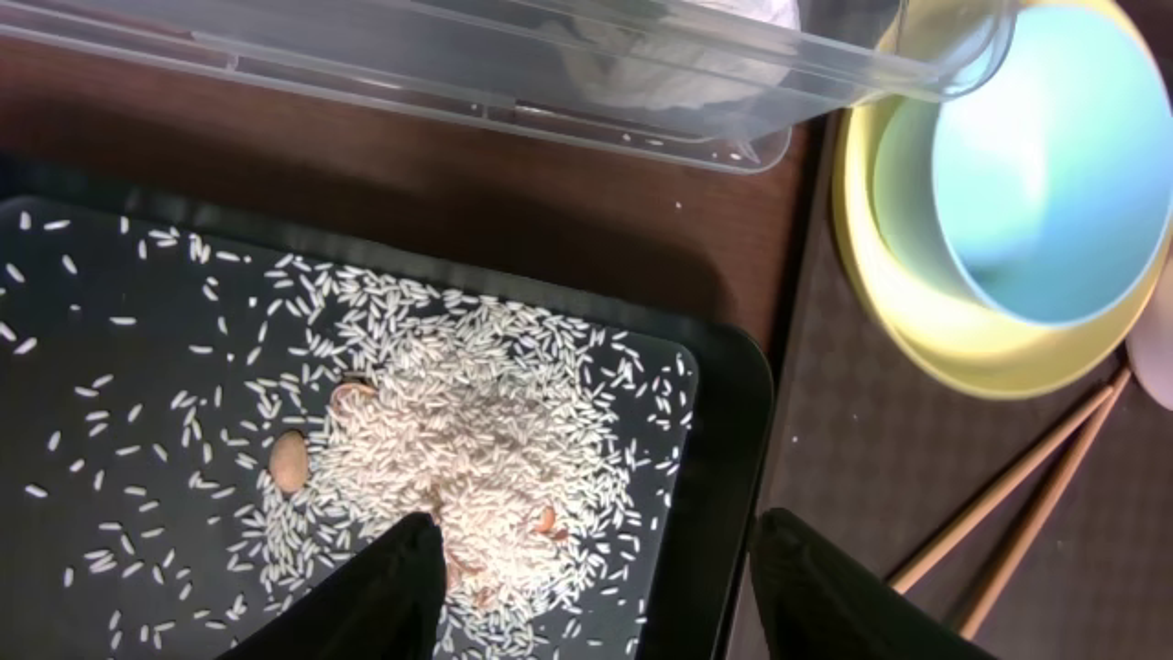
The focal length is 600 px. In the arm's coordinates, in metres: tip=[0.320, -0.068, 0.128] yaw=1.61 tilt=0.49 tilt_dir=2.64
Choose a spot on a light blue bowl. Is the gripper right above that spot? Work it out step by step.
Light blue bowl: pixel (1032, 230)
Where the gripper would land: (494, 408)
Gap right in the image ≈ 0.245 m
Gap up in the image ≈ 0.076 m
Image right, in the arm's axes = (cos(yaw), sin(yaw)) = (cos(1.61), sin(1.61)) = (-0.039, 0.999)
Image up, in the arm's axes = (-sin(yaw), cos(yaw)) = (-0.999, -0.039)
Move = gap right × image right + gap up × image up = 0.245 × (-0.039, 0.999) + 0.076 × (-0.999, -0.039) = (-0.085, 0.242) m
Target = tip + move = (0.320, -0.068) + (-0.085, 0.242) = (0.235, 0.174) m
Distance to move = √((-0.085)² + 0.242²) = 0.256 m
Lined up (within 0.02 m)? 0.256 ≥ 0.02, so no
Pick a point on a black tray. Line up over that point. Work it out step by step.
Black tray: pixel (699, 560)
Where the gripper would land: (494, 408)
Gap right in the image ≈ 0.081 m
Gap up in the image ≈ -0.062 m
Image right, in the arm's axes = (cos(yaw), sin(yaw)) = (cos(1.61), sin(1.61)) = (-0.039, 0.999)
Image up, in the arm's axes = (-sin(yaw), cos(yaw)) = (-0.999, -0.039)
Move = gap right × image right + gap up × image up = 0.081 × (-0.039, 0.999) + (-0.062) × (-0.999, -0.039) = (0.059, 0.083) m
Target = tip + move = (0.320, -0.068) + (0.059, 0.083) = (0.379, 0.015) m
Distance to move = √(0.059² + 0.083²) = 0.102 m
Lined up before the move (within 0.02 m)? 0.102 ≥ 0.02, so no
